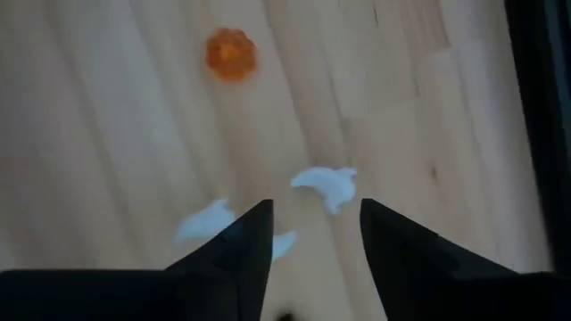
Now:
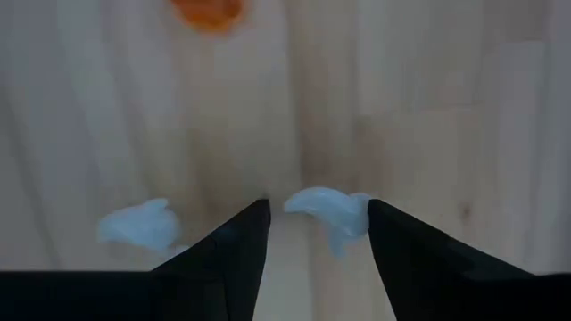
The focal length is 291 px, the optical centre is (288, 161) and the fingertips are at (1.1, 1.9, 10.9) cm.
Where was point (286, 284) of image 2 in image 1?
[311, 248]
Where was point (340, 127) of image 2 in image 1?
[330, 127]
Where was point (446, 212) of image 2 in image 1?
[418, 174]
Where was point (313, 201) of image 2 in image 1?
[311, 177]
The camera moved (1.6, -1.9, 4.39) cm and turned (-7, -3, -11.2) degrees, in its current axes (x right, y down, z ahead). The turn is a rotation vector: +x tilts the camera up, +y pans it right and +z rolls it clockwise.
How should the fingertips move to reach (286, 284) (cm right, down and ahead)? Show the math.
In image 1: (311, 248)
Lens distortion: small
With the camera's turn undone = (311, 248) rotated by (7, 3, 11.2) degrees = (312, 215)
Parallax in y = 215 - 284 = -69 px
Pixels from centre = 215 - 161 = 54 px
Depth = (focal length · move down - pixels from centre · move ahead) / parallax = (291 · (-1.9) - 54 · 4.39) / (-69) = (-552.9 - 237.06) / (-69) = -789.96 / (-69) = 11.4 cm
Right of the camera = (x - centre x) · depth / focal length = (286 - 288) · 11.4 / 291 = -0.1 cm
Down from the camera = (y - centre y) · depth / focal length = (284 - 161) · 11.4 / 291 = 4.8 cm
Offset = (right, down, depth) - fingertips = (-0.1, 4.8, 11.4) - (1.1, 1.9, 10.9) = (-1.2, 2.9, 0.5) cm
Would closing now pinch that exact spot? no
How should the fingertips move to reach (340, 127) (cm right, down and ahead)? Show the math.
In image 1: (330, 127)
Lens distortion: small
With the camera's turn undone = (330, 127) rotated by (7, 3, 11.2) degrees = (356, 101)
Parallax in y = 101 - 127 = -26 px
Pixels from centre = 101 - 161 = -60 px
Depth = (focal length · move down - pixels from centre · move ahead) / parallax = (291 · (-1.9) - (-60) · 4.39) / (-26) = (-552.9 - (-263.4)) / (-26) = -289.5 / (-26) = 11.1 cm
Right of the camera = (x - centre x) · depth / focal length = (340 - 288) · 11.1 / 291 = 2.0 cm
Down from the camera = (y - centre y) · depth / focal length = (127 - 161) · 11.1 / 291 = -1.3 cm
Offset = (right, down, depth) - fingertips = (2.0, -1.3, 11.1) - (1.1, 1.9, 10.9) = (0.9, -3.2, 0.2) cm
Would closing now pinch that exact spot? no
